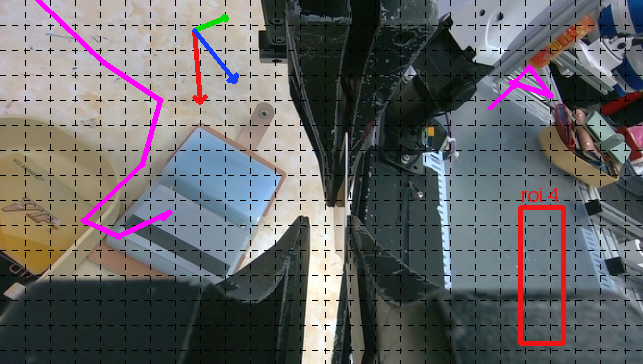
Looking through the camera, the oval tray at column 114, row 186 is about 24.0cm away.
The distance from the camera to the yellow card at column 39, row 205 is 23.0cm.
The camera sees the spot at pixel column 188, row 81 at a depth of 35.4cm.
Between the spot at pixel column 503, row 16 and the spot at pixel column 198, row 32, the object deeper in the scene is the spot at pixel column 198, row 32.
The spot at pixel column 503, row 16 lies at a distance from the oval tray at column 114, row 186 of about 39.6cm.
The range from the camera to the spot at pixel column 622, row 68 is 123.4cm.
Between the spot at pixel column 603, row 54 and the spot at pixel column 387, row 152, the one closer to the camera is the spot at pixel column 387, row 152.
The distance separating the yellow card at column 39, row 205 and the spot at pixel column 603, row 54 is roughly 153.4cm.
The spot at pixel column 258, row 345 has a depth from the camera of 6.2cm.
